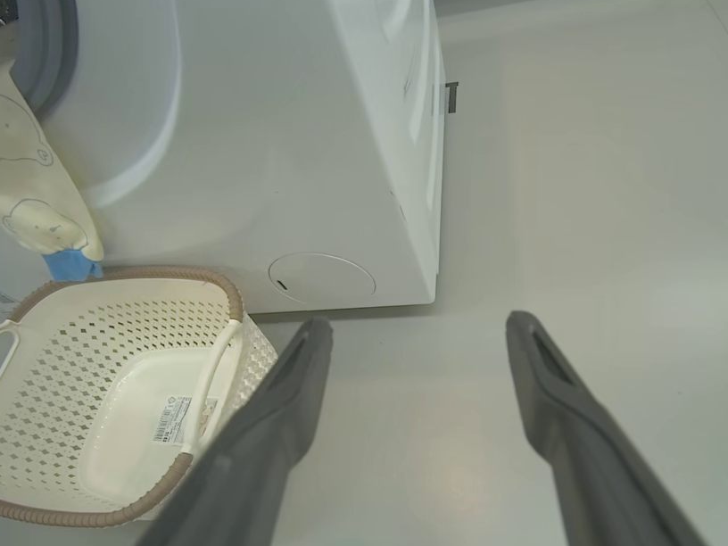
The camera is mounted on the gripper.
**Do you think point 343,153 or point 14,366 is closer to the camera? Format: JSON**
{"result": "point 343,153"}

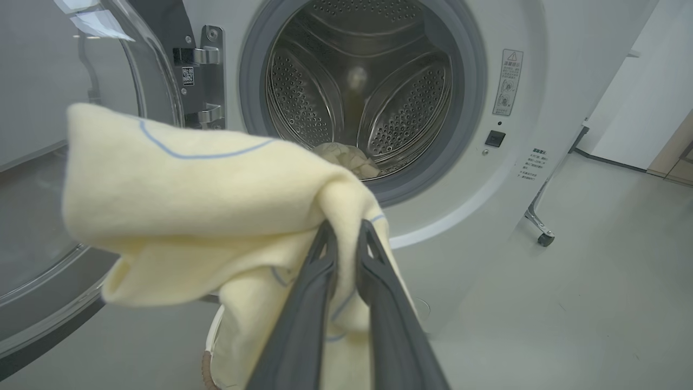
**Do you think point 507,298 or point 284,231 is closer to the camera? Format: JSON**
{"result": "point 284,231"}

